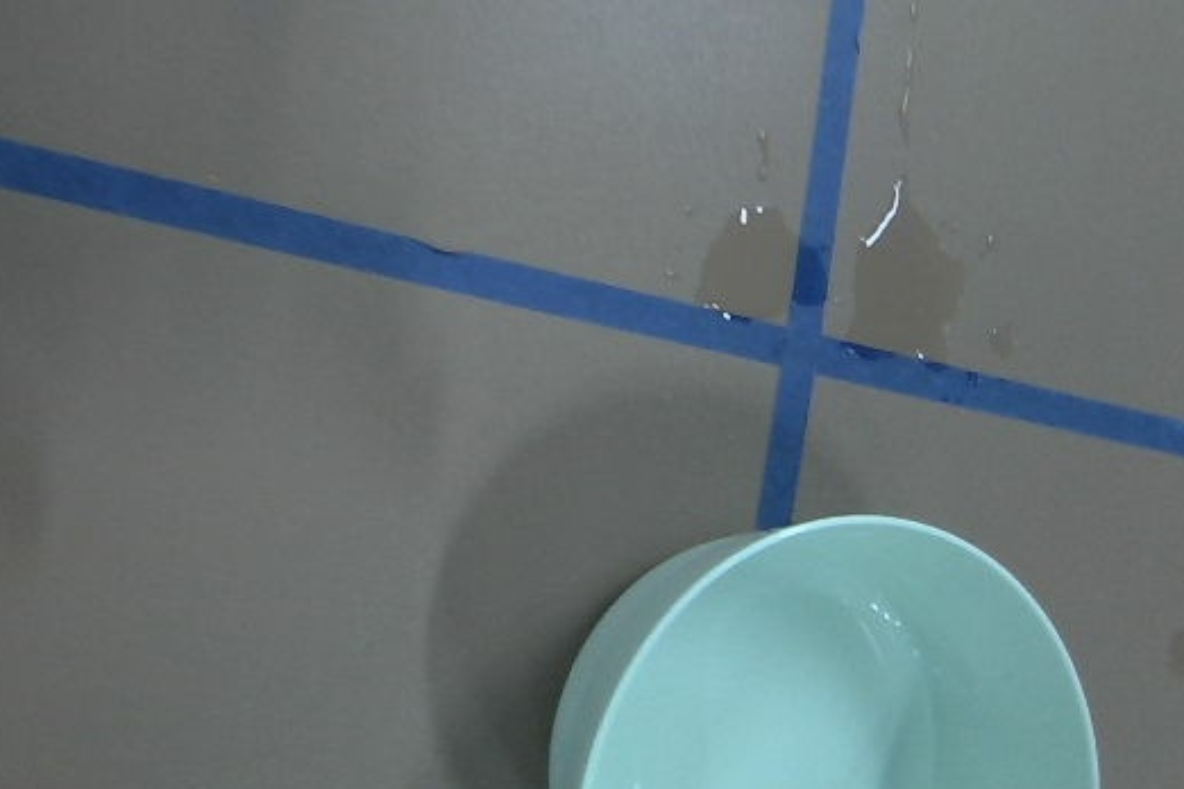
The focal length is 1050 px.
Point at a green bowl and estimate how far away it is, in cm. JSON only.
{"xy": [844, 674], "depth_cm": 25.1}
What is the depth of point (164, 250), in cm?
22.2
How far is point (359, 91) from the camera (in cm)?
23.6
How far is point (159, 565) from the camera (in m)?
0.217
